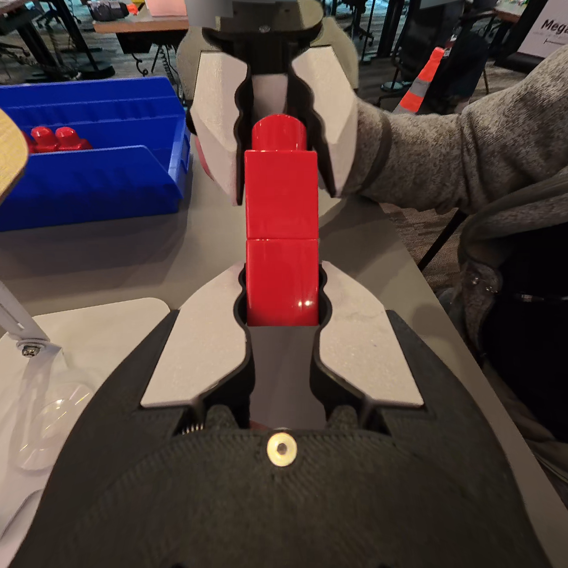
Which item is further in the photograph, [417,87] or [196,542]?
[417,87]

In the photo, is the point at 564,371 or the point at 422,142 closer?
the point at 564,371

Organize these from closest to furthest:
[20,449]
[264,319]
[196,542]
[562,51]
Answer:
[196,542] → [264,319] → [20,449] → [562,51]

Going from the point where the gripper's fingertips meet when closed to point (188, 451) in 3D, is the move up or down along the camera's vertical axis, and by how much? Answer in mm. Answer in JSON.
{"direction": "down", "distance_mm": 44}

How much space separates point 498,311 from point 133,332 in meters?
0.407

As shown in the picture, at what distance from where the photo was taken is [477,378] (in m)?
0.223

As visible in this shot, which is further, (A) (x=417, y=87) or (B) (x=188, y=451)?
(A) (x=417, y=87)

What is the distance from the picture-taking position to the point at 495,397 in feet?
0.701

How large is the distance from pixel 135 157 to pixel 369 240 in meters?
0.297

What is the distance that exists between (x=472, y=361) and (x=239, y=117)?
0.282m

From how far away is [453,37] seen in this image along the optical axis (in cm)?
176.9

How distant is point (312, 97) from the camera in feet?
0.395

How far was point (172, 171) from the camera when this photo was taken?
0.319 metres

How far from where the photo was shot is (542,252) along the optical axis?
244 mm

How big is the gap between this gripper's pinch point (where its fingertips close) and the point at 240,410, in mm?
142

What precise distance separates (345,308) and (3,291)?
0.226 m

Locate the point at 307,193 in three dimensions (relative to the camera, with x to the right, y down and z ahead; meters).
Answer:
(0.010, -0.039, 0.102)

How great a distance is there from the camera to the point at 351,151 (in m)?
0.115

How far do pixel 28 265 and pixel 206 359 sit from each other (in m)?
0.373

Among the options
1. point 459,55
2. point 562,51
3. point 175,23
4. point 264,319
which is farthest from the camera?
point 459,55

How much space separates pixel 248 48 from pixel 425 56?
8.298 feet

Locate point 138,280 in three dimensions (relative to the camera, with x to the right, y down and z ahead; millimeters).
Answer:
(-174, -4, 285)

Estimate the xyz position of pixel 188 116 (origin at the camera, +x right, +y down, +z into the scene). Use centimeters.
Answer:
(-5.5, -9.7, 13.8)

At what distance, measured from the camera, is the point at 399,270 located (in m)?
0.291

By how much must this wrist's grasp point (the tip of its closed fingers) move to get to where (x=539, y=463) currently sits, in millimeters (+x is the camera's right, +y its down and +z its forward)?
(223, 167, 65)

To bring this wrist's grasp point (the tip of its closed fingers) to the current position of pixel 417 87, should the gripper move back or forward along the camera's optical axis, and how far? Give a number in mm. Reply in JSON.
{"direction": "forward", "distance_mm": 1029}

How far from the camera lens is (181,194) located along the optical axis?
0.321m
